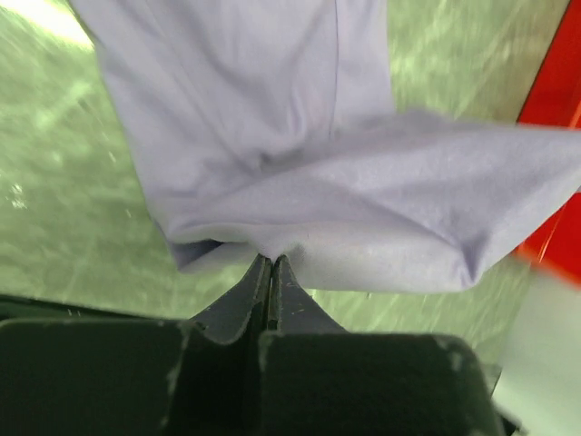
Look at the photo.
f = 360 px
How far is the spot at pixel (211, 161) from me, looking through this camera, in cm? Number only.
29.0
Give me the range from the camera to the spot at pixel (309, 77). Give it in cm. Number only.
32.0
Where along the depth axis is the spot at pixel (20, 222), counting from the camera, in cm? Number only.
24.2
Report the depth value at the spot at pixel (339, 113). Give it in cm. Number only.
34.6
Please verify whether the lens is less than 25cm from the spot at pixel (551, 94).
No.
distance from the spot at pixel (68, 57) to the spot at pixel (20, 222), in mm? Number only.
116
